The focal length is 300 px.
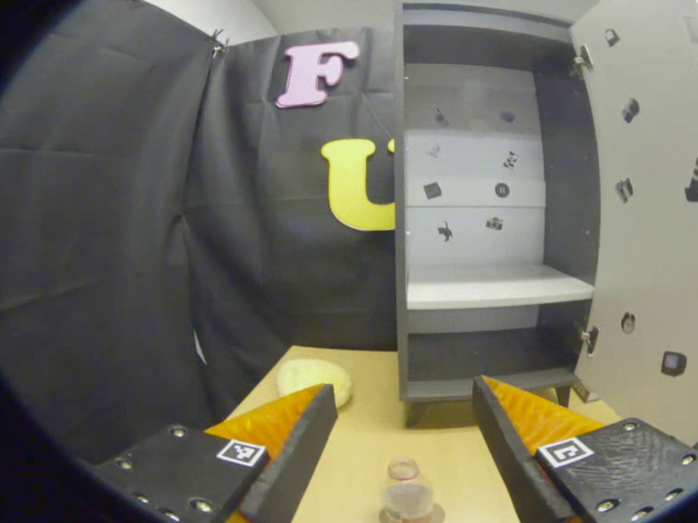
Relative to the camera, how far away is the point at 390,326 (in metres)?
0.905

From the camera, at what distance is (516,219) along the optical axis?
25.94 inches

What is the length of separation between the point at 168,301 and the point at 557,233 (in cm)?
110.7

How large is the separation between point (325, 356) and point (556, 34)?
1.156 m

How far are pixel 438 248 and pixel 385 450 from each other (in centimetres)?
55.9

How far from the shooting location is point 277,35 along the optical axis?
0.832 m

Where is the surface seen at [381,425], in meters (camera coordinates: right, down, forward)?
(0.054, 0.419, 0.571)

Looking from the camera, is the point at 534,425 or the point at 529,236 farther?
the point at 529,236

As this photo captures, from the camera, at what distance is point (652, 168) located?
0.713ft

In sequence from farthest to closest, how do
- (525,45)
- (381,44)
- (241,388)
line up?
1. (241,388)
2. (381,44)
3. (525,45)

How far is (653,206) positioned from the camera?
23.0 centimetres

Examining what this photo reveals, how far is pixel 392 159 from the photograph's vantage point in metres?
0.834

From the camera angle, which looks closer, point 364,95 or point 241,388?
point 364,95

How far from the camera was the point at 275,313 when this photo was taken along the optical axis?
965 millimetres

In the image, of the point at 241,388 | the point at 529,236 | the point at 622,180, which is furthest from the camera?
the point at 241,388

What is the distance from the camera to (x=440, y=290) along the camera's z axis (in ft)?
1.701

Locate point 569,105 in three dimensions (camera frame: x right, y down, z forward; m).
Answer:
(0.455, -0.379, 0.414)

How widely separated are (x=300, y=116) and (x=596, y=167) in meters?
0.878

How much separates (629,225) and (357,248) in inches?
27.55

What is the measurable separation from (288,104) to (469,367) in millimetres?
1044

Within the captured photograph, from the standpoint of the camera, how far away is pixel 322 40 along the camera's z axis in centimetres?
85.1

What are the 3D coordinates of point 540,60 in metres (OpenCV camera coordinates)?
(0.443, -0.561, 0.446)

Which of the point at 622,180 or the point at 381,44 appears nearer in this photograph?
the point at 622,180
